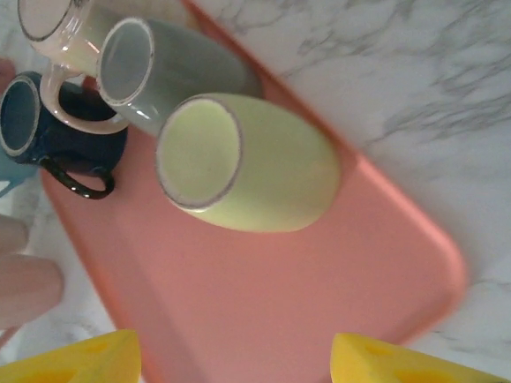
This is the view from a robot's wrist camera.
Q: If pixel size alone were used to judge real size, would that method overestimate or underestimate the yellow-green mug seen at (243,163) relative to the navy mug seen at (33,137)?
A: overestimate
Q: Compared with the yellow-green mug seen at (243,163), which side edge of the frame is the handle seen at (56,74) closer to, left or right?
A: left
Q: From the camera's view, which of the two is not the leftmost: the handle or the yellow-green mug seen at (243,163)?
A: the yellow-green mug
Q: If the image gets a direction arrow showing which way the gripper must move to reach the pale mug seen at (66,30), does it point right or left?
A: left
Q: If this photo were mirrored left to right, would the navy mug seen at (33,137) end up on the left half?
A: no
